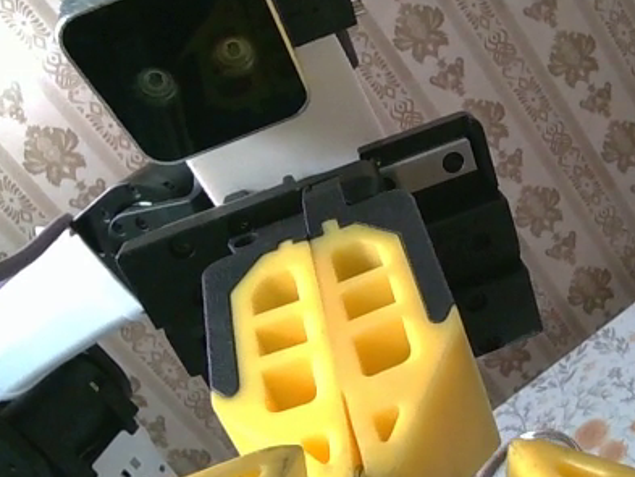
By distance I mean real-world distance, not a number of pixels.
Say how far the spot at x=454, y=199 is from the spot at x=409, y=156. Answer: 0.7 inches
Distance of the spot at x=409, y=156 from the lens? Answer: 6.7 inches
The spot at x=283, y=461: less than 2.5 inches from camera? Answer: No
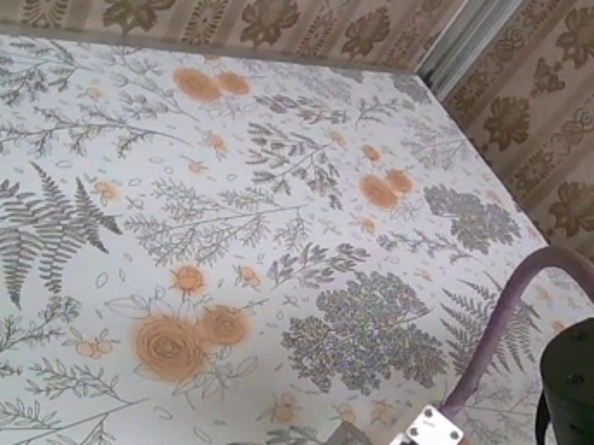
Say how far the spot at x=38, y=21 is from the spot at x=12, y=421. Answer: 13.8 inches
Distance of the spot at x=270, y=43 from the lens? Answer: 28.4 inches
The spot at x=201, y=94: less than 51 inches from camera? Answer: Yes
